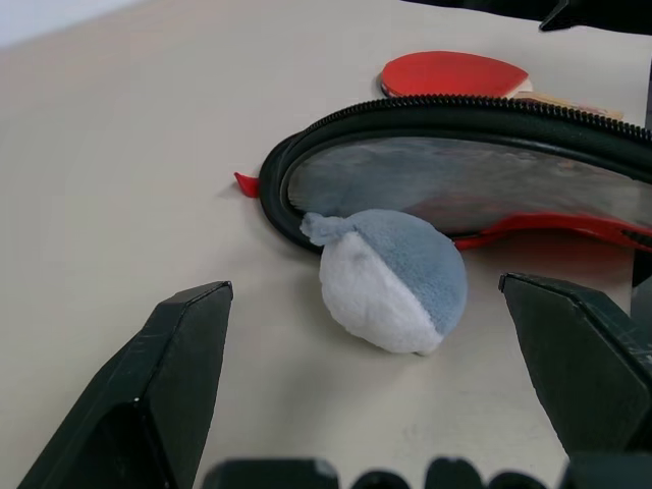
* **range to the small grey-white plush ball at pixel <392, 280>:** 0.149 m.
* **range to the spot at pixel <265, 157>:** 0.281 m.
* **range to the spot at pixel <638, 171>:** 0.130 m.
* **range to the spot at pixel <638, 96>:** 0.361 m.
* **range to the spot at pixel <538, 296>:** 0.088 m.
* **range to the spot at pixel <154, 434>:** 0.061 m.
